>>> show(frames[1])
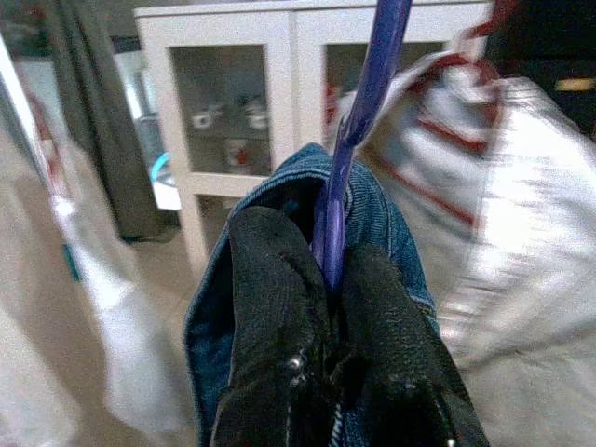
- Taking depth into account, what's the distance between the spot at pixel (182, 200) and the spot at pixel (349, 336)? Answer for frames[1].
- 104.2 centimetres
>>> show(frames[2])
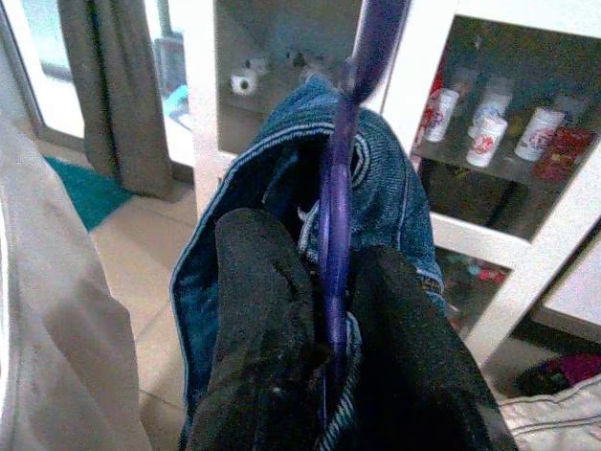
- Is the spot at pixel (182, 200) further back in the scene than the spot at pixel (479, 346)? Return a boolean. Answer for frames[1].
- true
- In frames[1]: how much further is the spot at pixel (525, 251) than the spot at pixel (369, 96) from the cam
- 16.8 centimetres
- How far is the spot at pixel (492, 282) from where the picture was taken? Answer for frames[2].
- 73.4 centimetres
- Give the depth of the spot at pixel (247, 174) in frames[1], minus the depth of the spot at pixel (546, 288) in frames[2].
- 30.0 centimetres
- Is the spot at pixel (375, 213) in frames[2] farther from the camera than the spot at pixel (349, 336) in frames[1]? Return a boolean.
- true
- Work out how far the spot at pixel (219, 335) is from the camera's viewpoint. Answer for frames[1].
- 13.1 centimetres
